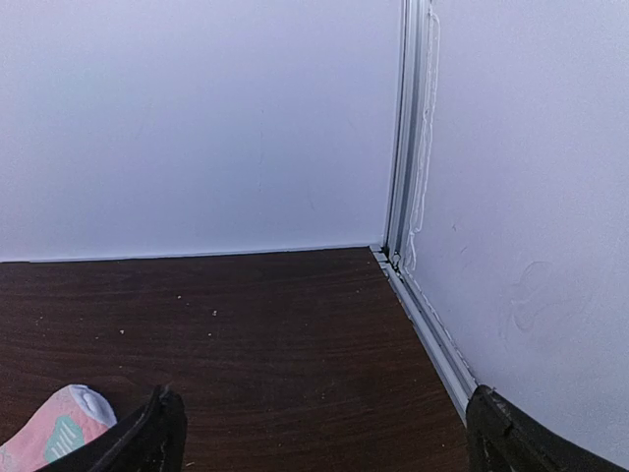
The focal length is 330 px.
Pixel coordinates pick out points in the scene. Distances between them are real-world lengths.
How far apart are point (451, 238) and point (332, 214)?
0.603ft

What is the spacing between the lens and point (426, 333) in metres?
0.348

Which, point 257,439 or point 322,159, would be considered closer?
point 257,439

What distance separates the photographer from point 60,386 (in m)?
0.239

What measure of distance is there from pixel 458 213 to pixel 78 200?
1.803 feet

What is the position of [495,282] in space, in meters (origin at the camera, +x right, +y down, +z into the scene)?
(0.188, 0.052, 0.320)

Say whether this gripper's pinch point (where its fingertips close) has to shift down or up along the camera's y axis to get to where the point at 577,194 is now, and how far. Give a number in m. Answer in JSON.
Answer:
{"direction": "up", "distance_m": 0.086}

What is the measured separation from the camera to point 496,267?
1.047 ft

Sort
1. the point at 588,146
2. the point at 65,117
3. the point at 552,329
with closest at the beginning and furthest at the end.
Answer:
the point at 588,146
the point at 552,329
the point at 65,117

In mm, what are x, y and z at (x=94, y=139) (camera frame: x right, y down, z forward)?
(-326, -138, 396)

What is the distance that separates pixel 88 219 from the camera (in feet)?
1.451

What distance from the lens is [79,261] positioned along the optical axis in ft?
1.455

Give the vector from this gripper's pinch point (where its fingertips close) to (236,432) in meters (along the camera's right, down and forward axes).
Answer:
(-0.069, 0.107, 0.142)

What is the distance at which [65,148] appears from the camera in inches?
15.39

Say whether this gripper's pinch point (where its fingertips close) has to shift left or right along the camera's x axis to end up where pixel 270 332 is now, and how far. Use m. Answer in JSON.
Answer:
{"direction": "left", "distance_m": 0.054}

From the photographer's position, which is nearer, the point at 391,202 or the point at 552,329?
the point at 552,329

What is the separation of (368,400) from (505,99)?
319 millimetres

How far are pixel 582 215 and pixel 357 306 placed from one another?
26.6cm

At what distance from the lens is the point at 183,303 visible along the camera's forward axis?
14.91 inches

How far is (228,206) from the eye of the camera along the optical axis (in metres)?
0.474

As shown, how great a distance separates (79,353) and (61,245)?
0.875 feet

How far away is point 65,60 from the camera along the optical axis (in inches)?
13.30

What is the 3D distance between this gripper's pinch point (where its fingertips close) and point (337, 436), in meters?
0.181

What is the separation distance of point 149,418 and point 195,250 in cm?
44.6

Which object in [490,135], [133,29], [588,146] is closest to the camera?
[588,146]

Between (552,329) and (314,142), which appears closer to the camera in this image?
(552,329)

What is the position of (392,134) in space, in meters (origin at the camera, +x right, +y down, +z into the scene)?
(0.108, -0.147, 0.470)
